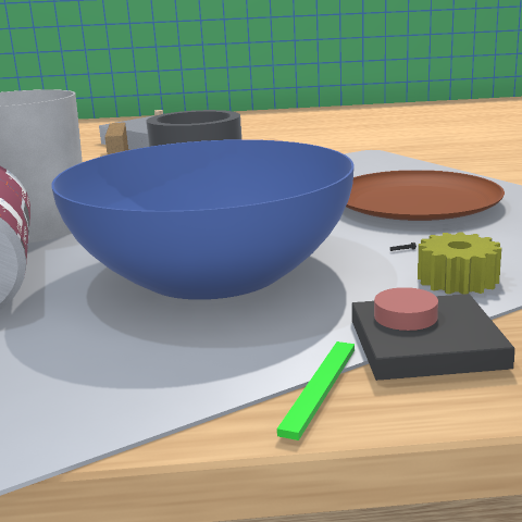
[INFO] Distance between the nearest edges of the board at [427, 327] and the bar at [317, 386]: 0.4 centimeters
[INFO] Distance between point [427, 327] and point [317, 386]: 6.6 centimeters
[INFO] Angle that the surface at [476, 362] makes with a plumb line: 0 degrees
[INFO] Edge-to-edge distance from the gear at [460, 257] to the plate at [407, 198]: 6.7 centimeters
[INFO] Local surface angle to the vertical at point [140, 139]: 0 degrees
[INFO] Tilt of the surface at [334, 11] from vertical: 0 degrees
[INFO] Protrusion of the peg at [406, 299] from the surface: 0.9 centimeters
